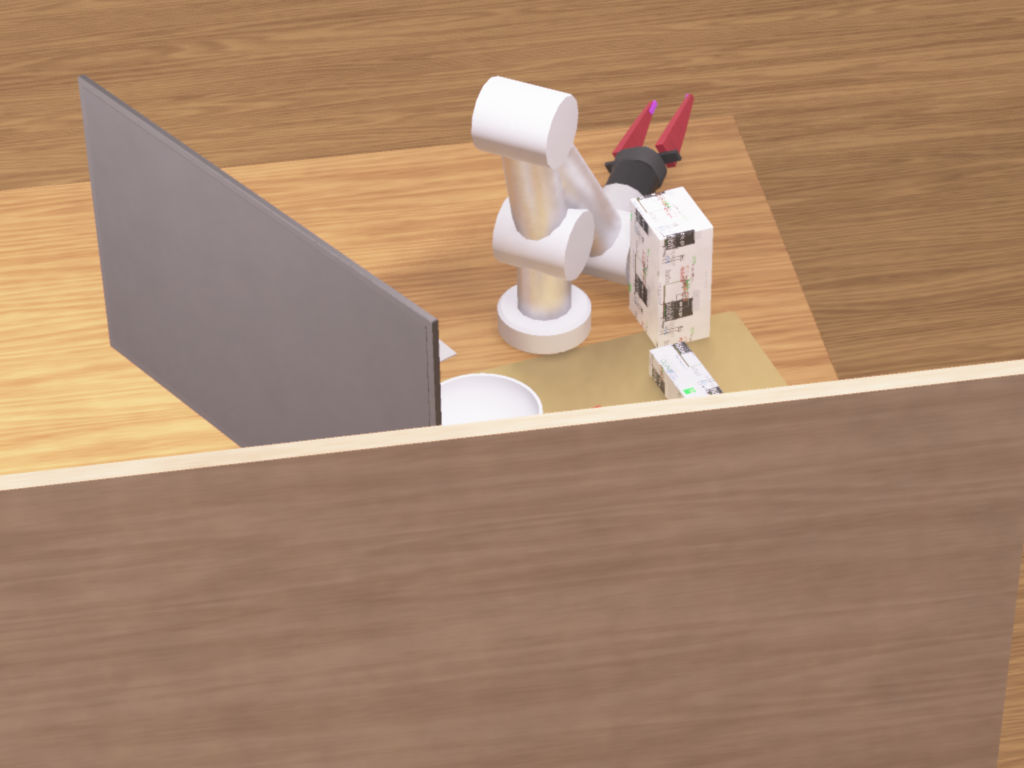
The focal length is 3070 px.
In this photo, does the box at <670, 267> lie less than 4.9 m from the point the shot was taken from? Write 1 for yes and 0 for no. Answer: 1
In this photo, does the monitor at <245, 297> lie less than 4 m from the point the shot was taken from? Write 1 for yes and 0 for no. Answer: 1
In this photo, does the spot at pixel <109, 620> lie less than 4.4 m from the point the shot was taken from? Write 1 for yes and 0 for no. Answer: 1
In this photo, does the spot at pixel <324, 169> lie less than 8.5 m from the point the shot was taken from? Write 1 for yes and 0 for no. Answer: 1
